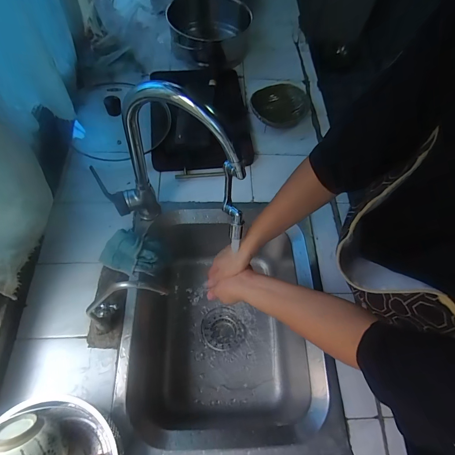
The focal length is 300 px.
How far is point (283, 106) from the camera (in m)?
0.819
